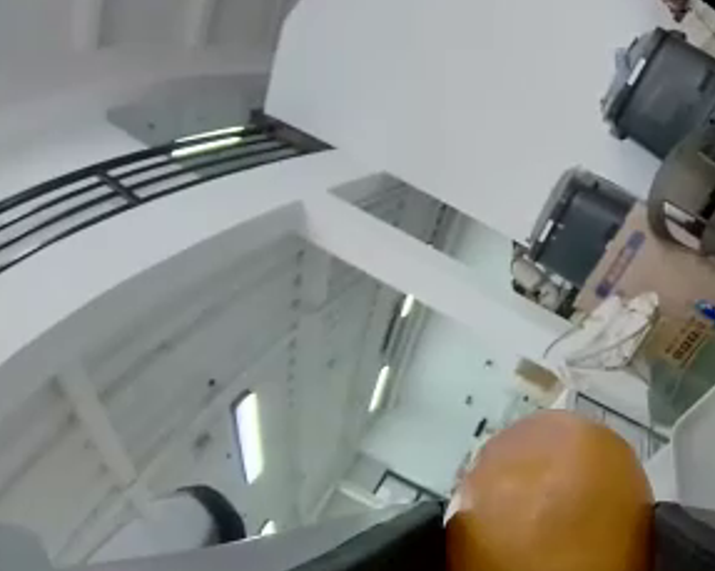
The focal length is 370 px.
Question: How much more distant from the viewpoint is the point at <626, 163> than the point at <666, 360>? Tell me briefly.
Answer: About 0.50 m.

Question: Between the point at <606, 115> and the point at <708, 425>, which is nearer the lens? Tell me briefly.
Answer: The point at <708, 425> sits closer.

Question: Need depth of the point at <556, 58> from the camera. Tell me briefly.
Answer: Its depth is about 1.90 m.

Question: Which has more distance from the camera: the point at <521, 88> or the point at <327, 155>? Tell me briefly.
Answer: That would be the point at <327, 155>.

